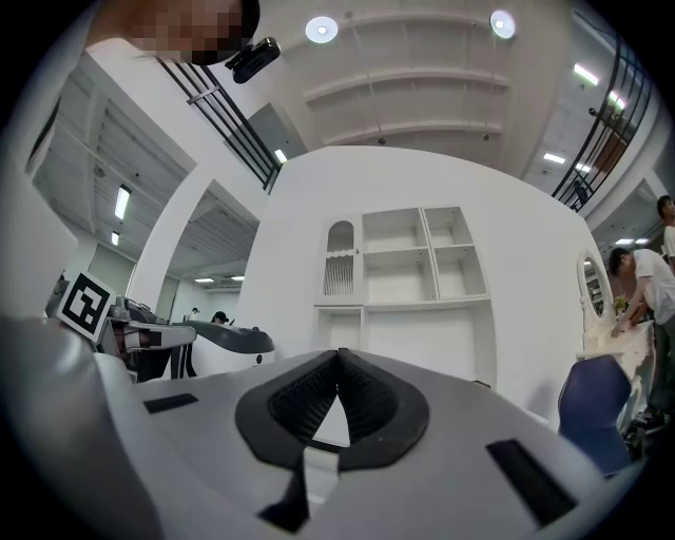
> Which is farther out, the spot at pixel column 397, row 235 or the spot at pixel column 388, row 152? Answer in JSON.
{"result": "spot at pixel column 388, row 152"}
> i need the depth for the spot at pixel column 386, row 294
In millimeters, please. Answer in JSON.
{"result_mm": 1045}
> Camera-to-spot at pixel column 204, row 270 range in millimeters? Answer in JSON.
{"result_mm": 4133}
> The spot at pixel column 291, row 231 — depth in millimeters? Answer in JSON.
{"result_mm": 1538}
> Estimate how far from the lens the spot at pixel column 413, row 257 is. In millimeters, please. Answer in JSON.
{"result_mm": 949}
